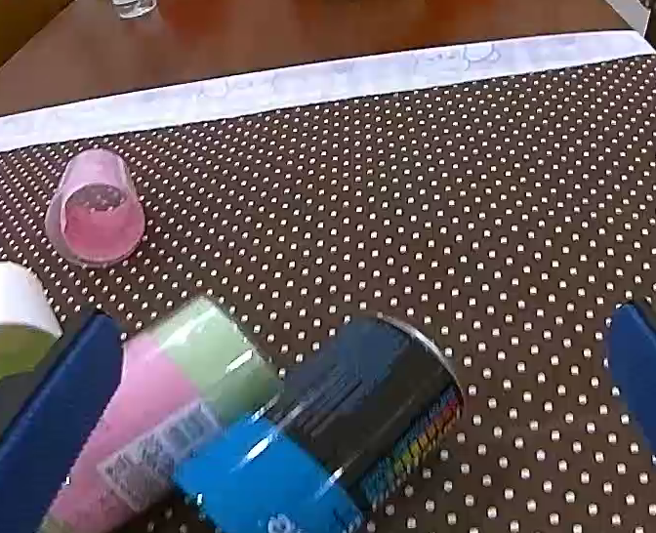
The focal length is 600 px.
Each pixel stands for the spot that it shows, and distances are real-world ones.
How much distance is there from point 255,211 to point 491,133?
7.26 inches

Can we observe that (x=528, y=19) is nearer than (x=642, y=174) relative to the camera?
No

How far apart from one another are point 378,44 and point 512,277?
0.341 m

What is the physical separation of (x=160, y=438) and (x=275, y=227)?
0.641 ft

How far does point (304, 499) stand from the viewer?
0.681ft

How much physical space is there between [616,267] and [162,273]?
0.283 meters

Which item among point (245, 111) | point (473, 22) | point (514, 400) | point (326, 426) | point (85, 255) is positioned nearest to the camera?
point (326, 426)

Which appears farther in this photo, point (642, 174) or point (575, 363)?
point (642, 174)

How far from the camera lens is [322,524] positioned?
209 millimetres

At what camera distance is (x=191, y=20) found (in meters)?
0.741

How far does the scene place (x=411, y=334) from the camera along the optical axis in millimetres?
244

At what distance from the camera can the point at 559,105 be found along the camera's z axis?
0.442m

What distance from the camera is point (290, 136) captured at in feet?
1.581

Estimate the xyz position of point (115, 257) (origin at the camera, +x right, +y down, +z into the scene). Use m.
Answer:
(-0.149, -0.002, 0.407)

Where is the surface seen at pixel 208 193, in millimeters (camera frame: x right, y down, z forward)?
(-90, -53, 447)

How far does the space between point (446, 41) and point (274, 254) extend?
0.313 m

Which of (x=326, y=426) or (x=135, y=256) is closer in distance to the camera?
(x=326, y=426)

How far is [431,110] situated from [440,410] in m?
0.301

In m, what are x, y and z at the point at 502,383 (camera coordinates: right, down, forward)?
(0.084, 0.060, 0.287)

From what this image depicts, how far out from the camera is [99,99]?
61.2cm

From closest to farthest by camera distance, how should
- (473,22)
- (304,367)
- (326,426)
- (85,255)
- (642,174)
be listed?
(326,426) < (304,367) < (642,174) < (85,255) < (473,22)

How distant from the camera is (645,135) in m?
0.394

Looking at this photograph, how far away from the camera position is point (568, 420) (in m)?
0.265
